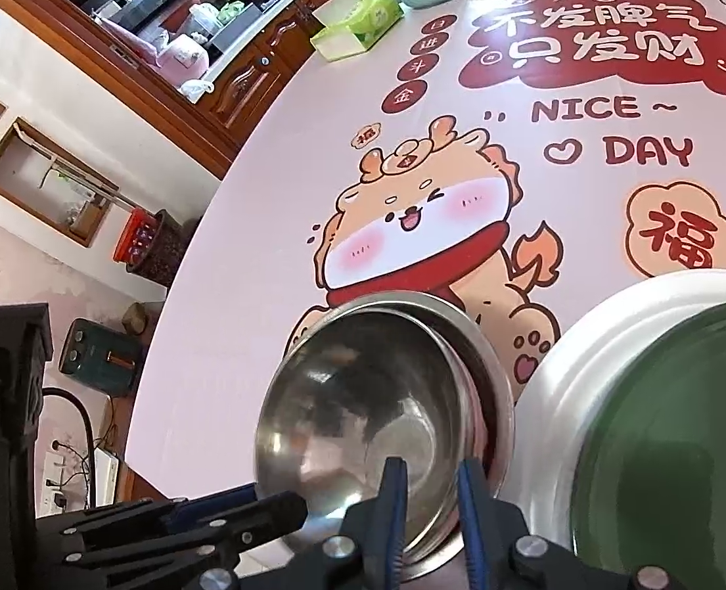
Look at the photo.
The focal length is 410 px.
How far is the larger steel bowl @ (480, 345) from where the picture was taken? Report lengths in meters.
0.174 m
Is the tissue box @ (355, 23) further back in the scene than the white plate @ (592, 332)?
yep
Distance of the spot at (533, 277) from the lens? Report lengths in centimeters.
23.0 cm
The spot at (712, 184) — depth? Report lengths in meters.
0.185 m
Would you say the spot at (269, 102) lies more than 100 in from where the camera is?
nope
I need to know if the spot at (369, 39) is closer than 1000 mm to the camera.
yep
